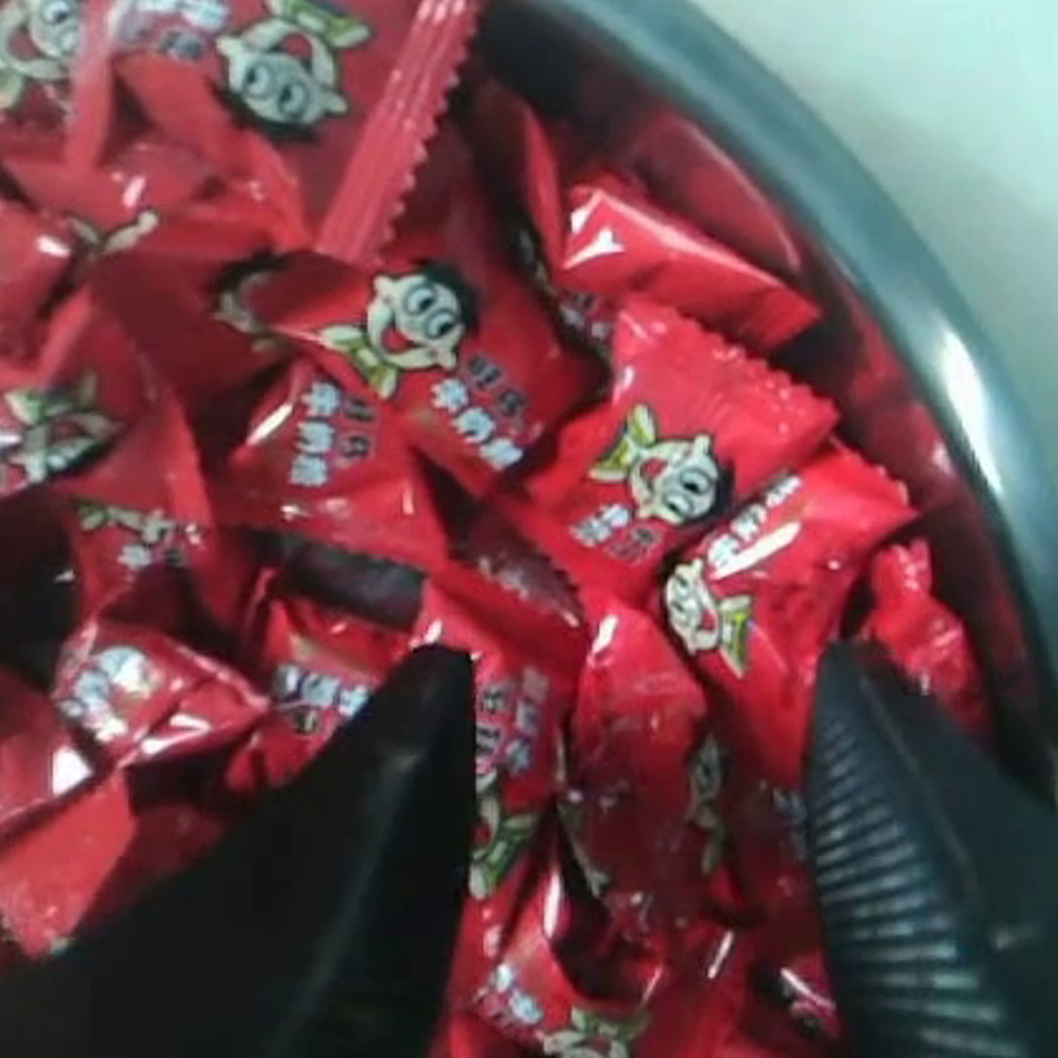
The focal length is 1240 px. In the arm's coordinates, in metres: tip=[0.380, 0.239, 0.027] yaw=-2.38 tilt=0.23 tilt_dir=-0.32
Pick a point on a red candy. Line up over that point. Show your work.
Red candy: pixel (696, 429)
Spot straight below the gripper: (668, 632)
Error right in the picture ≈ 0.004 m
Error up in the picture ≈ 0.026 m
Picture right, in the arm's axes = (cos(yaw), sin(yaw)) = (cos(-2.38), sin(-2.38)) = (-0.724, -0.690)
Picture up, in the arm's axes = (-sin(yaw), cos(yaw)) = (0.690, -0.724)
Move = error right × picture right + error up × picture up = 0.004 × (-0.724, -0.690) + 0.026 × (0.690, -0.724) = (0.015, -0.022) m
Target = tip + move = (0.380, 0.239) + (0.015, -0.022) = (0.395, 0.217) m
Length of the move = √(0.015² + (-0.022)²) = 0.027 m
Lined up before the move (within 0.02 m)? 0.027 ≥ 0.02, so no
